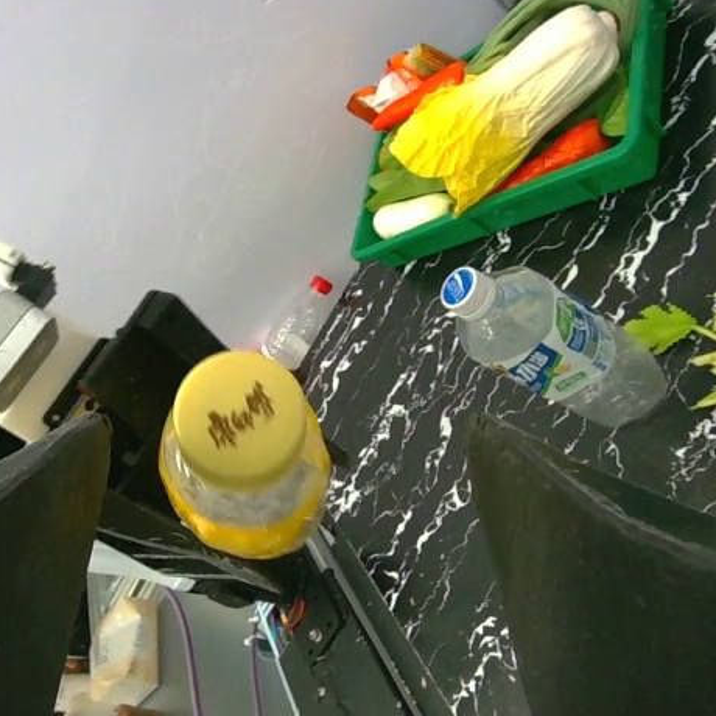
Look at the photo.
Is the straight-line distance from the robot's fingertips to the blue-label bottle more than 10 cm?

yep

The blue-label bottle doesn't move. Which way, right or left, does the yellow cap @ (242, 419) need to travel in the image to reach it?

right

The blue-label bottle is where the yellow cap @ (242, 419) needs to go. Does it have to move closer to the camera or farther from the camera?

farther

